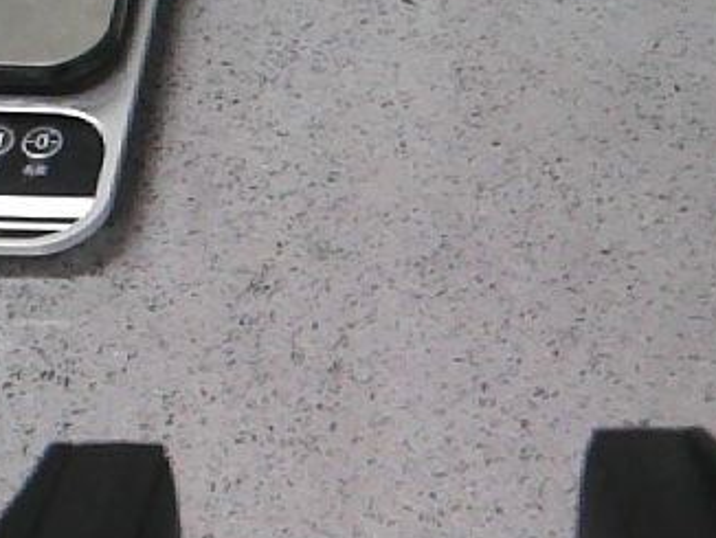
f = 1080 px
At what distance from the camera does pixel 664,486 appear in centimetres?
10.0cm
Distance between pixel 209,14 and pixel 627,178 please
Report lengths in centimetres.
16.0cm
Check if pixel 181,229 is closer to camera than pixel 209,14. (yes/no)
yes
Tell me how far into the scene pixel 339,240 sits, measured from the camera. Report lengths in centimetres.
33.3cm
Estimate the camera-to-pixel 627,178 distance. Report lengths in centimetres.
34.7cm
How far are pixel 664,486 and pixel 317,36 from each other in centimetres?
30.5cm
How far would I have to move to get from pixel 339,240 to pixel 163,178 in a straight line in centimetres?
6.2cm
